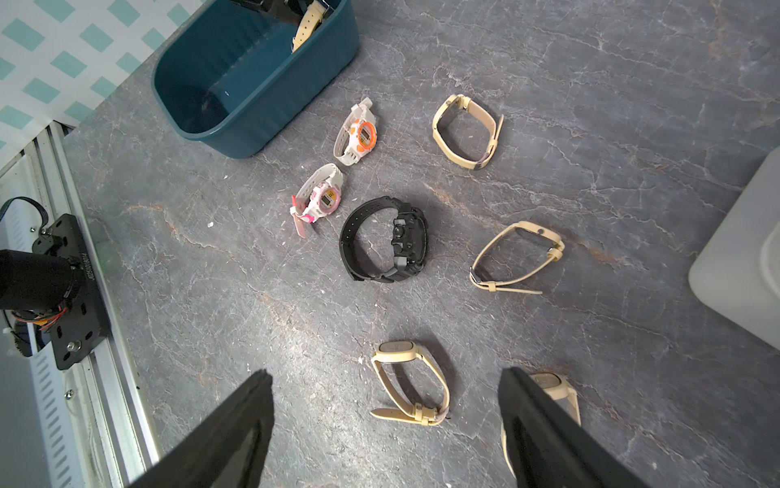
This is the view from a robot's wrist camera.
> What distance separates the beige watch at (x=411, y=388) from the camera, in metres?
0.236m
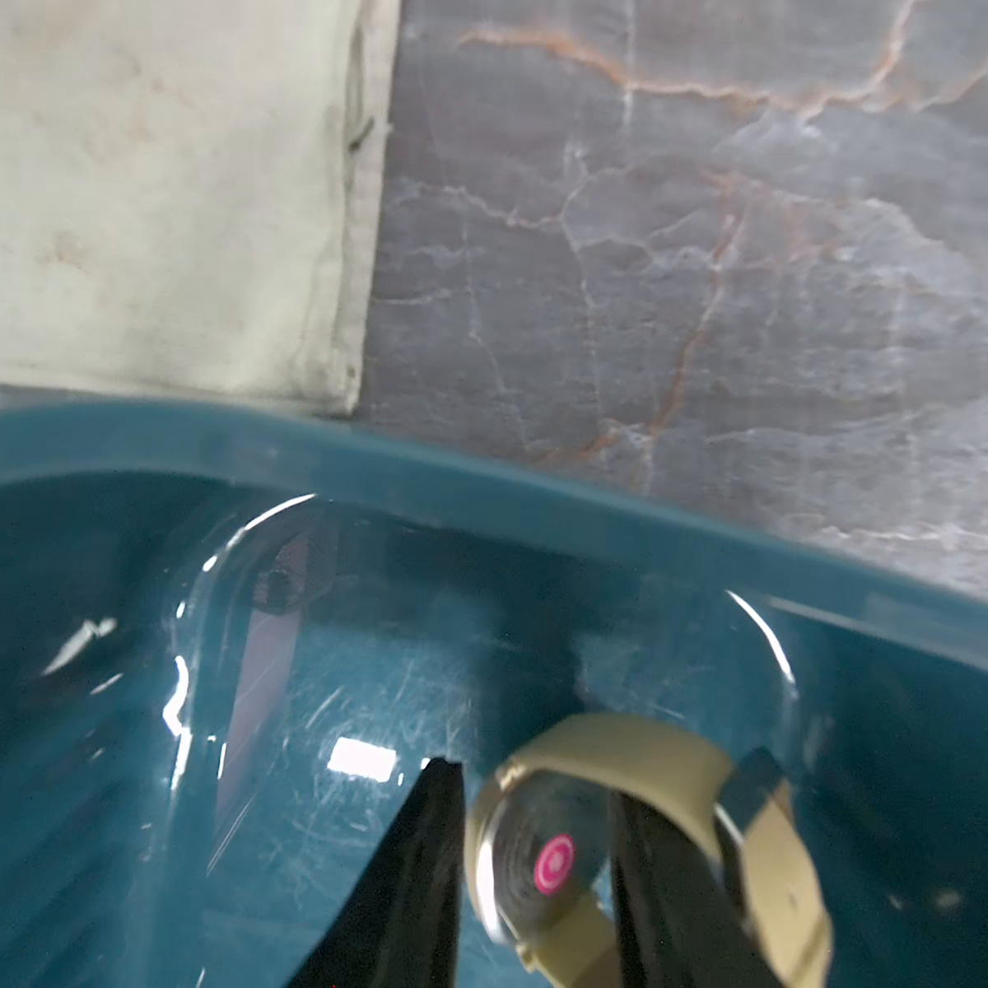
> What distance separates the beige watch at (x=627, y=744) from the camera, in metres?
0.094m
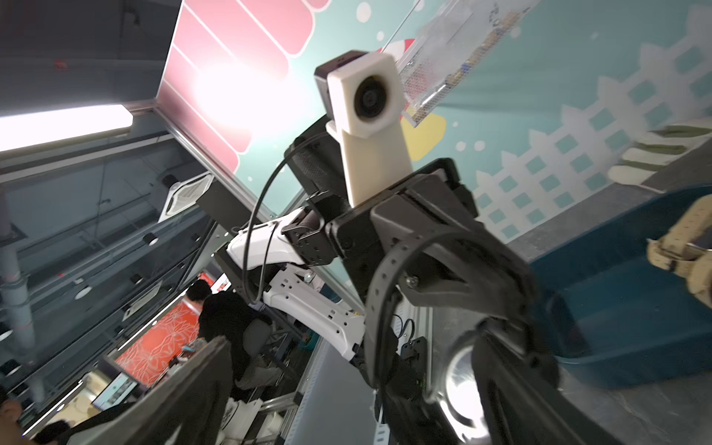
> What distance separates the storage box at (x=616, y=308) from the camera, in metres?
0.320m
